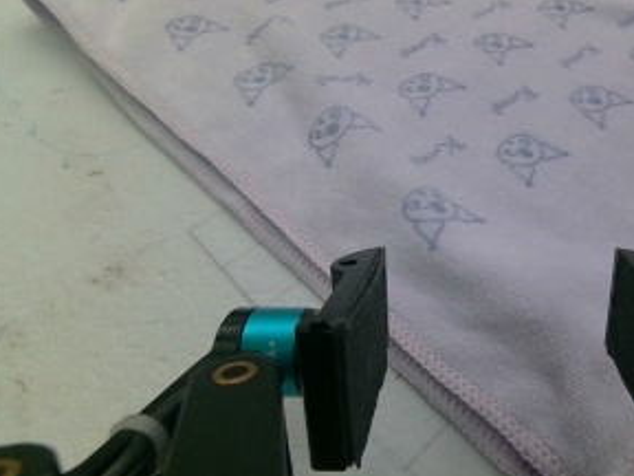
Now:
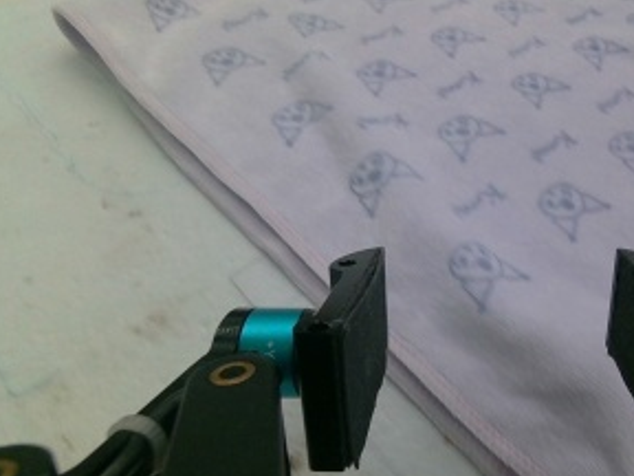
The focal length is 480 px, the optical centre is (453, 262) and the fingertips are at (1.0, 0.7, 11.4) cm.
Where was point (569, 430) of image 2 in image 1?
[516, 358]
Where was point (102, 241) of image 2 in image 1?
[62, 199]
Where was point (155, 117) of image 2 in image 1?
[116, 81]
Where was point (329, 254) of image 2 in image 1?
[285, 204]
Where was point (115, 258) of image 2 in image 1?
[75, 215]
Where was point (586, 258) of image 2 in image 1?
[542, 202]
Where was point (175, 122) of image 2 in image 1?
[135, 85]
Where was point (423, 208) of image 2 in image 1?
[380, 158]
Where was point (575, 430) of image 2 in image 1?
[522, 358]
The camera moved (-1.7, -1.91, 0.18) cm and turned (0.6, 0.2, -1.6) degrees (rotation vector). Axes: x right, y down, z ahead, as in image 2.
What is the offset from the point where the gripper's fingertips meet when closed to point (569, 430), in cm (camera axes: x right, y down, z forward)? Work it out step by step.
Match in image 1: (516, 358)
Lens distortion: small
Corrected for the turn = (516, 358) rotated by (-0.6, -0.2, 1.6) degrees = (512, 365)
Disparity in y = 365 - 430 = -65 px
Pixels from centre = 365 - 262 = 103 px
Depth = (focal length × move down - pixels from centre × move ahead) / disparity = (480 × (-1.91) - 103 × 0.18) / (-65) = (-916.8 - 18.54) / (-65) = -935.34 / (-65) = 14.4 cm
Right of the camera = (x - centre x) × depth / focal length = (569 - 453) × 14.4 / 480 = 3.5 cm
Down from the camera = (y - centre y) × depth / focal length = (430 - 262) × 14.4 / 480 = 5.0 cm
From the fingertips = (right, down, depth) - fingertips = (3.5, 5.0, 14.4) - (1.0, 0.7, 11.4) = (2.5, 4.3, 3.0) cm
Between the fingers? no
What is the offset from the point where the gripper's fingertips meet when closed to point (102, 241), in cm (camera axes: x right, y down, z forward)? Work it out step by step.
Match in image 1: (62, 199)
Lens distortion: small
Corrected for the turn = (62, 199) rotated by (-0.6, -0.2, 1.6) degrees = (62, 193)
Disparity in y = 193 - 241 = -48 px
Pixels from centre = 193 - 262 = -69 px
Depth = (focal length × move down - pixels from centre × move ahead) / disparity = (480 × (-1.91) - (-69) × 0.18) / (-48) = (-916.8 - (-12.42)) / (-48) = -904.38 / (-48) = 18.8 cm
Right of the camera ≈ -13.9 cm
Down from the camera ≈ -0.8 cm
From the fingertips = (right, down, depth) - fingertips = (-13.9, -0.8, 18.8) - (1.0, 0.7, 11.4) = (-14.9, -1.5, 7.4) cm
Between the fingers? no
